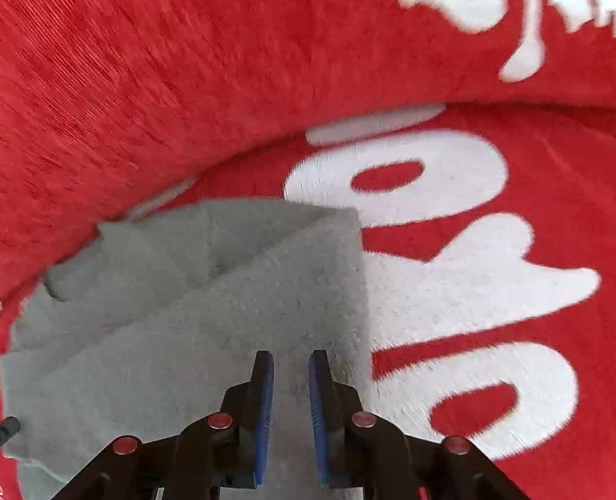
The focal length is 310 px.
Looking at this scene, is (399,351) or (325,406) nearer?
(325,406)

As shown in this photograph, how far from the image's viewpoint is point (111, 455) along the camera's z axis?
0.177ft

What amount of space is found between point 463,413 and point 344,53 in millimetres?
166

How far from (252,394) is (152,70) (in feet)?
0.431

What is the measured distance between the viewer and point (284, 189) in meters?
0.183

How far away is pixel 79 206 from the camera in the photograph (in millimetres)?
172

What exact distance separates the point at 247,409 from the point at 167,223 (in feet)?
0.480

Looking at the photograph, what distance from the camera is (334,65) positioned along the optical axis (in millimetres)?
123

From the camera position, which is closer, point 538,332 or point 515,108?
point 538,332

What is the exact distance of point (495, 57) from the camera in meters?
0.114

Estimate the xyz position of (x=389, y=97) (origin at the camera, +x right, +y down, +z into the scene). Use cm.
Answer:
(4.5, -8.5, 15.3)

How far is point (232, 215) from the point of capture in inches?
6.95

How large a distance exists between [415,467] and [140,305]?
186 mm

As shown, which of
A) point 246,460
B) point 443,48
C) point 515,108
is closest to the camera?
point 246,460

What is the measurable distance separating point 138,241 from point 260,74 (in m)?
0.141

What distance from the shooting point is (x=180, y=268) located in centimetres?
17.9

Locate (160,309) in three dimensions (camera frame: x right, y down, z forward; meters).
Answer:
(-0.091, 0.035, 0.174)

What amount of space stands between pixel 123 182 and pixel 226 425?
0.163 meters

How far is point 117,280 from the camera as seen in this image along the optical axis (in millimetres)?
197

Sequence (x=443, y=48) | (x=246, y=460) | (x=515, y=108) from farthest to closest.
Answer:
1. (x=515, y=108)
2. (x=443, y=48)
3. (x=246, y=460)

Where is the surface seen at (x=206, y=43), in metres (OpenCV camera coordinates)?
(-0.038, -0.083, 0.099)

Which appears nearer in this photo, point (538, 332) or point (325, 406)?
point (325, 406)

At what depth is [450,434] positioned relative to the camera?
11.1cm
